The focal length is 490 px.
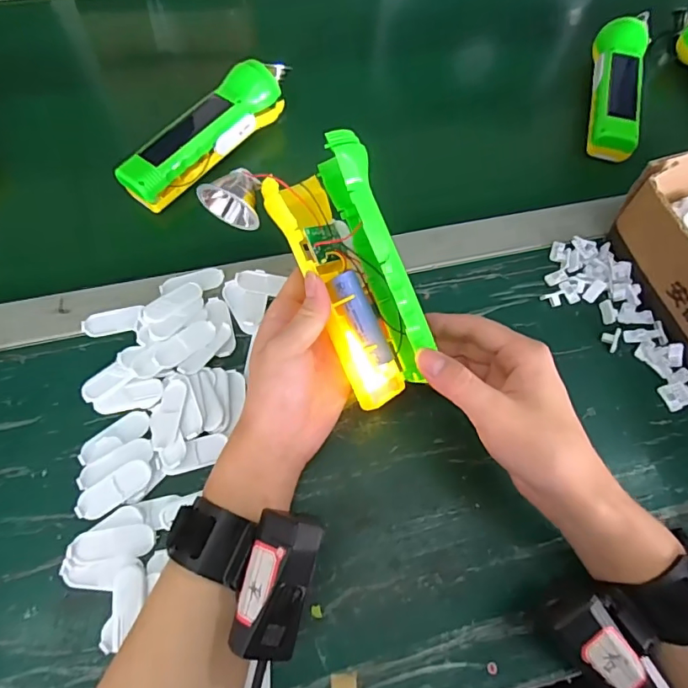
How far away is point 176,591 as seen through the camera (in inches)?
10.59

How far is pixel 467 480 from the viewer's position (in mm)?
351

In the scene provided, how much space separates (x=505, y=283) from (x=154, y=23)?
56.1 centimetres

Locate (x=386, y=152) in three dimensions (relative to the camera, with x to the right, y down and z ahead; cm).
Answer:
(9.7, -43.2, 109.5)

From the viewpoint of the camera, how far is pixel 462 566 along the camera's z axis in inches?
13.08

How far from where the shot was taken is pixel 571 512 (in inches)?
10.68

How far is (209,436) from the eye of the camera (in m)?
0.35

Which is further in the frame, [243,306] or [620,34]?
[620,34]

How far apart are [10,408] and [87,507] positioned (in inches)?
3.88

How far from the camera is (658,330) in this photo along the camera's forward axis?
1.331 ft

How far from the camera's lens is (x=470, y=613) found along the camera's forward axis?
32.2 cm

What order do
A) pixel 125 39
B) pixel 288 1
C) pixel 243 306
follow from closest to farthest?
pixel 243 306 → pixel 125 39 → pixel 288 1

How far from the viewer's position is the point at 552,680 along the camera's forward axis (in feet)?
1.02

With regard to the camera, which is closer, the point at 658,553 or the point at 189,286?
the point at 658,553

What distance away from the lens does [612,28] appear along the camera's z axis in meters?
0.52

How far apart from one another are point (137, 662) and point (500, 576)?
22.2 centimetres

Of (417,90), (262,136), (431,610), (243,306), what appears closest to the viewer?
(431,610)

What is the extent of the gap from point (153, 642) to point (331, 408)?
158 mm

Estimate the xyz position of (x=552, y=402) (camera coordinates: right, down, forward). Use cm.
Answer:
(12.0, 3.3, 28.4)

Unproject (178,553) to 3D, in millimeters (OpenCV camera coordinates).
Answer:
(-92, 117, 279)

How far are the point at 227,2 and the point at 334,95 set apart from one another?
0.37 m

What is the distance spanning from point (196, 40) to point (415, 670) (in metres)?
0.74

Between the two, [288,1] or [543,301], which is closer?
[543,301]
